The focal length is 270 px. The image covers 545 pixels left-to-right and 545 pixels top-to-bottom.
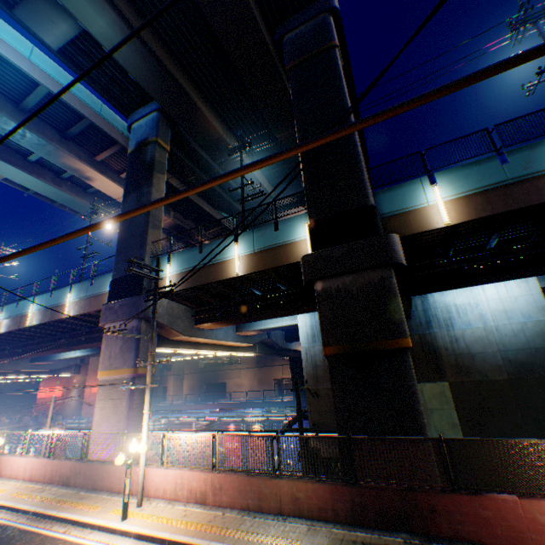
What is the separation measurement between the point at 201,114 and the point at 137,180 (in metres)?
7.55

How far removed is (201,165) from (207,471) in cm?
2484

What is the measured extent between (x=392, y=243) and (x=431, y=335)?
1012 centimetres

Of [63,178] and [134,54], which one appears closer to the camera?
[134,54]

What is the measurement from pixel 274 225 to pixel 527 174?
416 inches

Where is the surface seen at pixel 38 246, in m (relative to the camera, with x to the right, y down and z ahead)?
(-1.46, -0.16, 1.71)

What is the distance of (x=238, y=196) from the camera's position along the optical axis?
31.8m

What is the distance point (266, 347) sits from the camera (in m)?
32.1

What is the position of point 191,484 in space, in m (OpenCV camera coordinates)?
(-3.02, 7.86, 10.12)

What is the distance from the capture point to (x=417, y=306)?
18.6 metres

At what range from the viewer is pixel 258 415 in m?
32.1

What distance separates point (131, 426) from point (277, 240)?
12413mm

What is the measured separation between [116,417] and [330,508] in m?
12.2

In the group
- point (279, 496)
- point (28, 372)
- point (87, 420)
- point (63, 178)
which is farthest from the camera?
point (28, 372)

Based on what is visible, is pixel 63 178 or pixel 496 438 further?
pixel 63 178

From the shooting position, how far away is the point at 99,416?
1528cm

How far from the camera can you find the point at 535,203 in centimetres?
1002

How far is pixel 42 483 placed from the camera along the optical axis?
13305 mm

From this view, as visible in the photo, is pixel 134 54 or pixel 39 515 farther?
pixel 134 54

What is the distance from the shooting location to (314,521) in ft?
26.5

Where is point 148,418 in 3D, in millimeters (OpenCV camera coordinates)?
(-5023, 5920, 11047)

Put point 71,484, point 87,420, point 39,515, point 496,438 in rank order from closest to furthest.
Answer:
point 496,438 < point 39,515 < point 71,484 < point 87,420

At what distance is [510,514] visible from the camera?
6504 mm
